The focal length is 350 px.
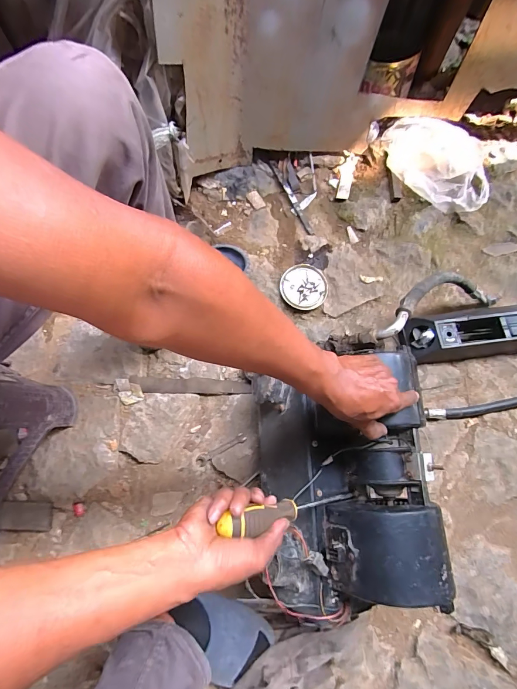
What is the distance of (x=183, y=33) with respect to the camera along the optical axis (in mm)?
572

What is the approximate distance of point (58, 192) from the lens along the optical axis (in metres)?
0.186

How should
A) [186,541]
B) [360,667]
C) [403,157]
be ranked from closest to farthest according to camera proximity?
[186,541], [360,667], [403,157]

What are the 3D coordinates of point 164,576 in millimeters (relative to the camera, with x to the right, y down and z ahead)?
(-84, 208, 312)

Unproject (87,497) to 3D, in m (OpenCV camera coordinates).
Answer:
(-0.324, 0.291, 0.664)

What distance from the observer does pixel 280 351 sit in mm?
316

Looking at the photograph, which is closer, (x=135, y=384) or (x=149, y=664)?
(x=149, y=664)

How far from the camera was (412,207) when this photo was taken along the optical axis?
847mm

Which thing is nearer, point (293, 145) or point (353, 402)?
point (353, 402)

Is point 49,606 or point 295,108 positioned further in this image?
point 295,108

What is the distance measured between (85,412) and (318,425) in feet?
1.513

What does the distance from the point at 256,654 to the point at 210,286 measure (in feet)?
2.134

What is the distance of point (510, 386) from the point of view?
2.415 feet

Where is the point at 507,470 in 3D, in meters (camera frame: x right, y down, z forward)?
(0.494, 0.250, 0.692)

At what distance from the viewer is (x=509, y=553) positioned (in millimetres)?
659

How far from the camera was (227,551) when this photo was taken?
13.55 inches

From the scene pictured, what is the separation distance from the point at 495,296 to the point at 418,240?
0.674ft

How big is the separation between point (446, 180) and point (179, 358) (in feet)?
2.428

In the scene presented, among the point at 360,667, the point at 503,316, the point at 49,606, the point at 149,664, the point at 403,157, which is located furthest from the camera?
the point at 403,157

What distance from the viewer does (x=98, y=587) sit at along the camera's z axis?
0.942 ft

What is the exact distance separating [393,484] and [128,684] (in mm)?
397

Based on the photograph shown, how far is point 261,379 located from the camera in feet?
1.910

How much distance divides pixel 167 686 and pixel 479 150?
1.088m
